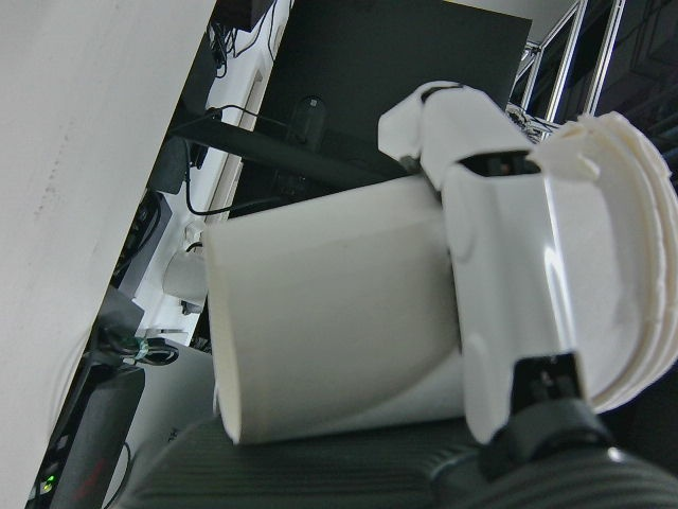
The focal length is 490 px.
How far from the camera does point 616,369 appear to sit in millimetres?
106

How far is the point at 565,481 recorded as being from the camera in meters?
0.07

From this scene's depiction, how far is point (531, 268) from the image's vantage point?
8.2cm

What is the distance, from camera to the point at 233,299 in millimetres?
97

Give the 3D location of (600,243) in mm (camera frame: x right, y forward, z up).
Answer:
(52, 98, 3)

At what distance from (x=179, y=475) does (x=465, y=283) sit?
67 millimetres

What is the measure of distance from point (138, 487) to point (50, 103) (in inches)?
10.82

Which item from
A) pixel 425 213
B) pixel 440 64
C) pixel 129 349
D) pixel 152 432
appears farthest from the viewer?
pixel 152 432

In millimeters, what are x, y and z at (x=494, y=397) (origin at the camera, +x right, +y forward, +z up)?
(27, 85, -24)

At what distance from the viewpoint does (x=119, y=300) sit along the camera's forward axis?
0.59 meters

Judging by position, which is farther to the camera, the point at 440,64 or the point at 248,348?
the point at 440,64

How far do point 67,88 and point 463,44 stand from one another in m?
0.49

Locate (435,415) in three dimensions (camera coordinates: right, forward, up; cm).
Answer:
(2.0, 10.5, -3.4)

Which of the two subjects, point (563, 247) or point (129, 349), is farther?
point (129, 349)

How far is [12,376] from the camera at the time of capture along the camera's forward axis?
1.119ft

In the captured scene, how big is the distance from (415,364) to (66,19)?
29.9cm

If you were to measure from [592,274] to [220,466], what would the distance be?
8.4 centimetres

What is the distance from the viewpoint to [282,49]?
0.67 meters

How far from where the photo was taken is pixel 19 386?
0.35 metres

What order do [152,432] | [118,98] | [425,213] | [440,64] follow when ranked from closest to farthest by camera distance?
[425,213], [118,98], [440,64], [152,432]

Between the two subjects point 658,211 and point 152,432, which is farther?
point 152,432

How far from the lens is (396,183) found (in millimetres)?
111

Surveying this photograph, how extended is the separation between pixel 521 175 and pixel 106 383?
606mm
